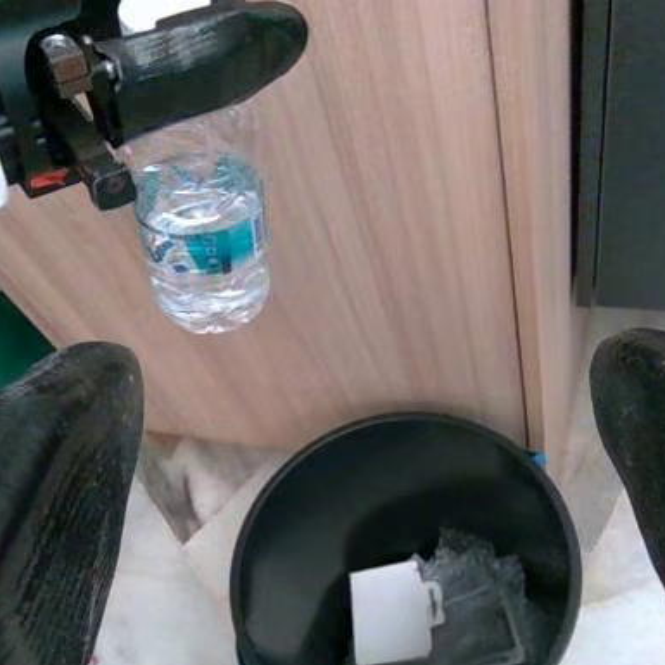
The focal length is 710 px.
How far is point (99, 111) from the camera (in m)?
0.189
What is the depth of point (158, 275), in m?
0.261
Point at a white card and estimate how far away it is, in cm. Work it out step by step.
Position in the image: (392, 610)
Opposite edges: (384, 567), (404, 660)
Size in pixels = √((404 - 384)² + (660 - 567)²) = 95 px
Actual size ≈ 8.6 cm
Depth = focal length · actual size / size in pixels = 710 · 8.6 / 95 = 64.3 cm
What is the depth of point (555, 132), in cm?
44.8
